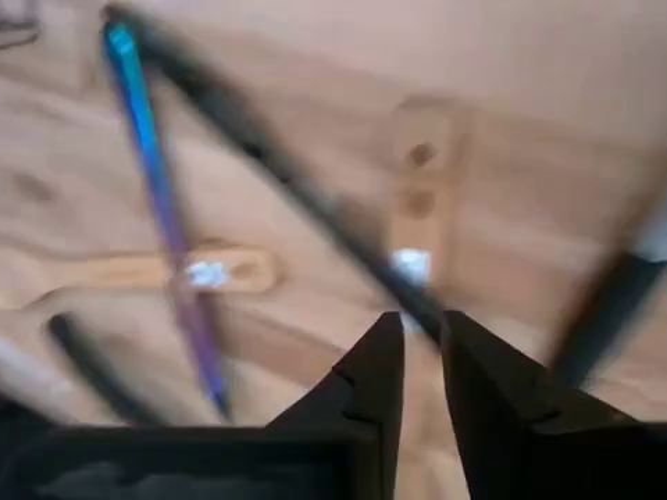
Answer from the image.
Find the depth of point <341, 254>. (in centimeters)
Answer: Roughly 21.7 cm.
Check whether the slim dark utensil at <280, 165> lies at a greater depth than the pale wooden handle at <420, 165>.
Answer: Yes.
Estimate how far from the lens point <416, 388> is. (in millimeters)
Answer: Roughly 233 mm.
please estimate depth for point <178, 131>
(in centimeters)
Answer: Roughly 22.9 cm.
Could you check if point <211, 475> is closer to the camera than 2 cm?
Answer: No.
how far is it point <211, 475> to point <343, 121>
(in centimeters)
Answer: Roughly 16.7 cm.
